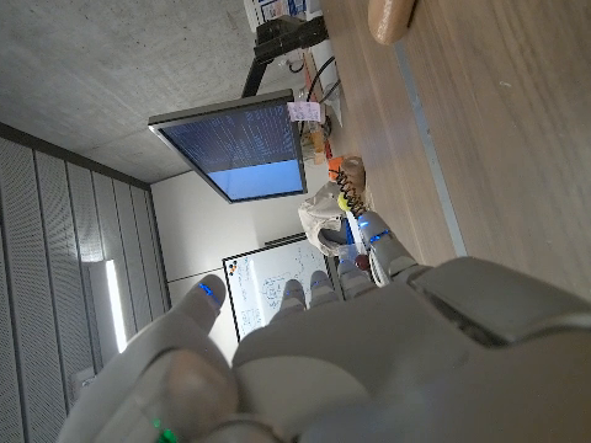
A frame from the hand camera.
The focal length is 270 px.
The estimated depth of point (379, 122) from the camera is 38.1 cm.
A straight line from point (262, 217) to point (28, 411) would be 162.8 cm long.
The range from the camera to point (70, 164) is 152.6 cm.
